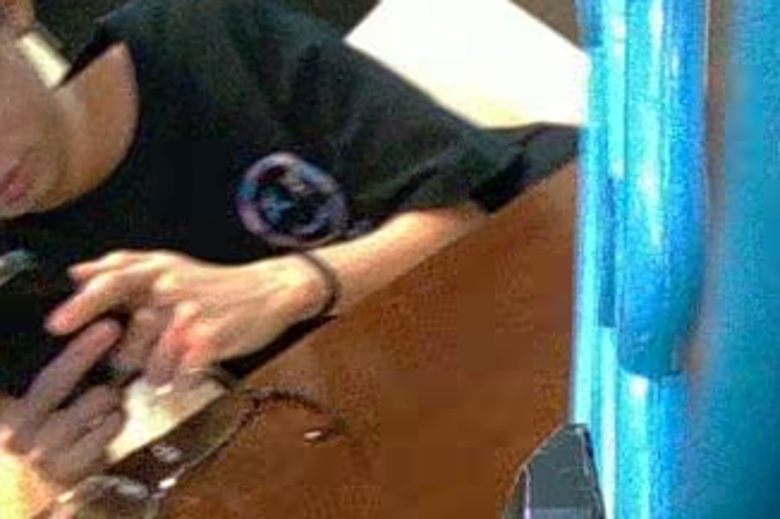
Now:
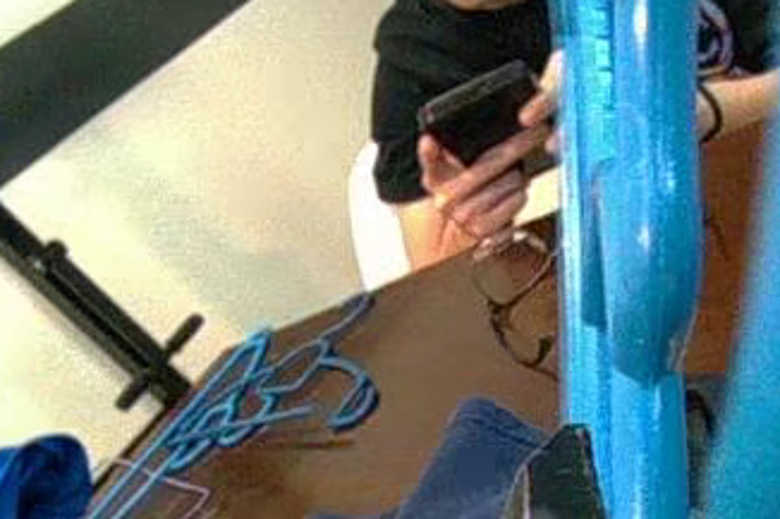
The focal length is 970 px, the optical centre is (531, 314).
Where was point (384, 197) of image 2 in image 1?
out of view
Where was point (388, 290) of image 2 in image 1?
out of view
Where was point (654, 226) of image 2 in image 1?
moved
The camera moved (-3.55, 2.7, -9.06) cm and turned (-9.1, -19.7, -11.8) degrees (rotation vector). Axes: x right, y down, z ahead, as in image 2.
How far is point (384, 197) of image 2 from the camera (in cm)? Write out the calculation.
Same point in image 1: out of view, so can't triangulate
Estimated depth ≈ 100.4 cm
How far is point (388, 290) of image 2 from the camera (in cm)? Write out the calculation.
Same point in image 1: out of view, so can't triangulate
Estimated depth ≈ 86.0 cm
